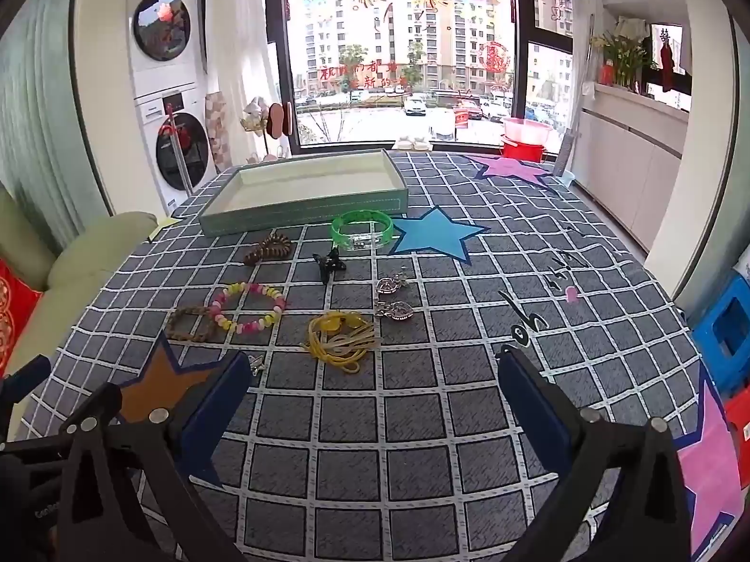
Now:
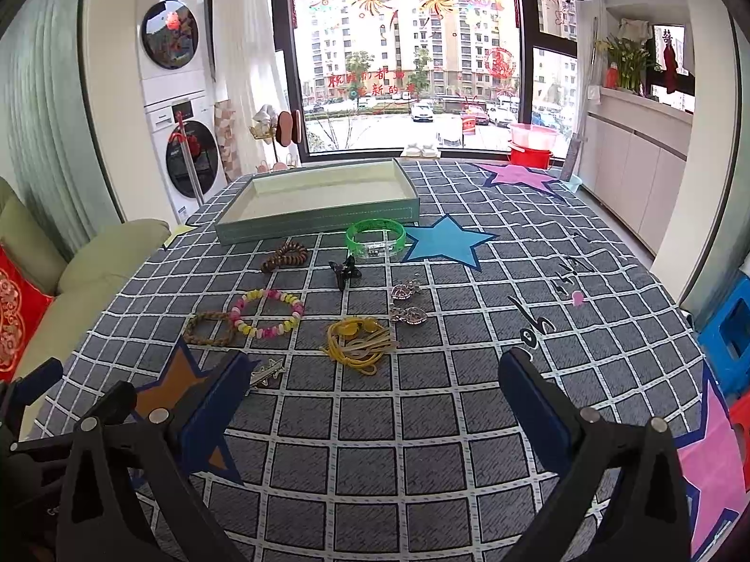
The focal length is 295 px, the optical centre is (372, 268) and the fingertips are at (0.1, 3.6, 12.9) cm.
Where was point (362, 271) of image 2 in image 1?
[347, 264]
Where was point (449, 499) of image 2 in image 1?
[435, 506]
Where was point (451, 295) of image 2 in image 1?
[439, 289]
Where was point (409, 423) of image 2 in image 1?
[393, 425]
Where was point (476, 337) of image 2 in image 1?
[464, 334]
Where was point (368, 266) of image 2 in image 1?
[353, 259]
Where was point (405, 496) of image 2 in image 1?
[389, 502]
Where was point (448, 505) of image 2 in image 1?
[434, 512]
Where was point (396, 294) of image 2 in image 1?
[382, 288]
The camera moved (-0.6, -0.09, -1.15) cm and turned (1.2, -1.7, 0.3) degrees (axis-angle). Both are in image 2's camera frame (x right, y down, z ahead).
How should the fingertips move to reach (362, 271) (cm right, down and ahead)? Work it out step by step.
In image 1: (347, 264)
Lens distortion: small
Corrected for the turn = (347, 264) rotated by (-1.2, 1.7, -0.3) degrees = (356, 270)
Parallax in x = 356 − 362 = -6 px, too small to triangulate
Depth ≈ 31.9 cm
Right of the camera = (x − centre x) × depth / focal length = (362 − 372) × 31.9 / 295 = -1.1 cm
Down from the camera = (y − centre y) × depth / focal length = (271 − 268) × 31.9 / 295 = 0.3 cm
Offset = (right, down, depth) − fingertips = (-1.1, 0.3, 31.9) − (0.1, 3.6, 12.9) = (-1.2, -3.3, 19.0) cm
Would the fingertips close on that exact spot? no
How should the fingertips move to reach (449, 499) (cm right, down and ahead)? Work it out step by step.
In image 1: (435, 506)
Lens distortion: large, but it has little effect on this depth
Corrected for the turn = (435, 506) rotated by (-1.2, 1.7, -0.3) degrees = (447, 518)
Parallax in y = 518 − 499 = 19 px
Pixels from centre = 518 − 268 = 250 px
Depth = (focal length × move down − pixels from centre × move ahead) / parallax = (295 × (-0.09) − 250 × (-1.15)) / 19 = (-26.55 − (-287.5)) / 19 = 260.95 / 19 = 13.7 cm
Right of the camera ≈ 4.8 cm
Down from the camera ≈ 14.4 cm
Offset = (right, down, depth) − fingertips = (4.8, 14.4, 13.7) − (0.1, 3.6, 12.9) = (4.7, 10.8, 0.8) cm
Would the fingertips close on that exact spot? no
